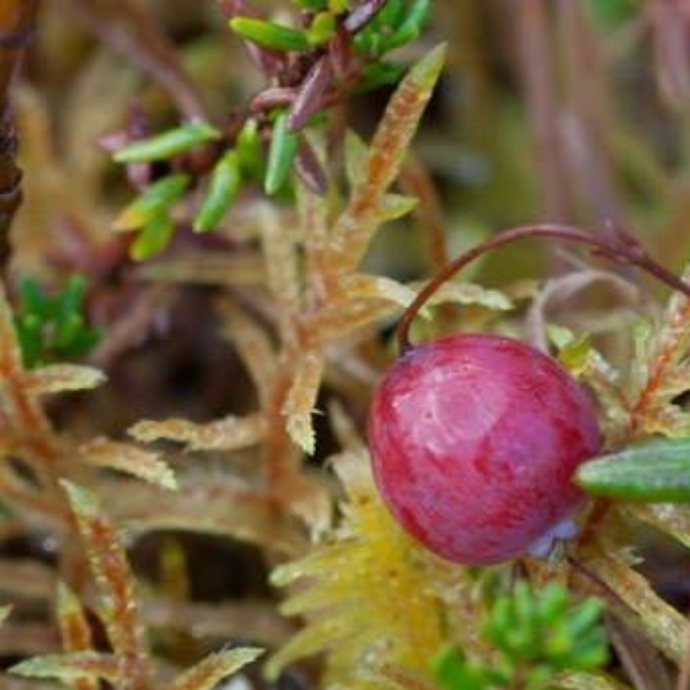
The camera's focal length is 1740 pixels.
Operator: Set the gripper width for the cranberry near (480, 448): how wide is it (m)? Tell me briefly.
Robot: Best guess: 0.010 m.
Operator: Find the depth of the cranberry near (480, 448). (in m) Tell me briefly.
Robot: Close to 0.072 m.
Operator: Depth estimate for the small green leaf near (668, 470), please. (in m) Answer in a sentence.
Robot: It's roughly 0.072 m from the lens.
